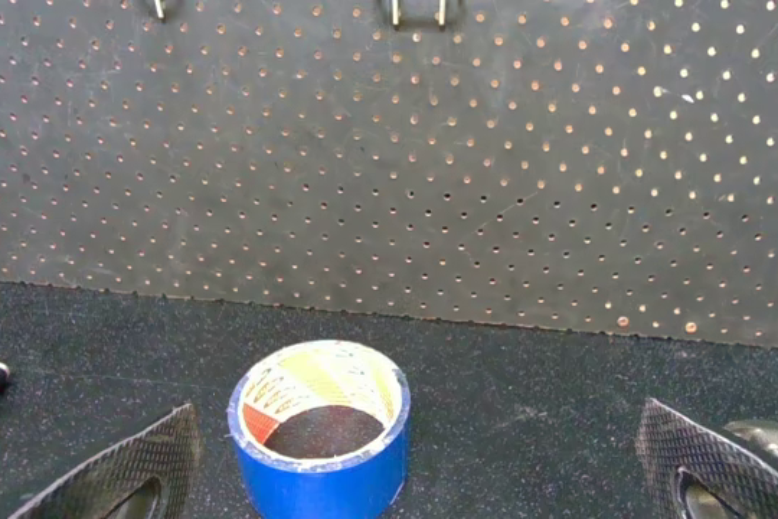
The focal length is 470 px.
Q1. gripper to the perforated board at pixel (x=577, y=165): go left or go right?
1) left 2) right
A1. 2) right

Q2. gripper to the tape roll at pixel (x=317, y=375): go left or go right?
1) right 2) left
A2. 2) left

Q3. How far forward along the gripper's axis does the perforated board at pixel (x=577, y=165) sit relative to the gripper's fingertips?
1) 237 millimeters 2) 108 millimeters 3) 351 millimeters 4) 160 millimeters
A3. 1) 237 millimeters

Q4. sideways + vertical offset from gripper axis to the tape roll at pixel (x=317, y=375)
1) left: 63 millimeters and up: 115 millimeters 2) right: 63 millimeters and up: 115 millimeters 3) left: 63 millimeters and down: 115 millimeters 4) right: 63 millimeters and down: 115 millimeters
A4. 3) left: 63 millimeters and down: 115 millimeters

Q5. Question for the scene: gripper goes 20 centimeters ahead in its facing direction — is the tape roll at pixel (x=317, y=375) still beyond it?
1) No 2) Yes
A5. 1) No

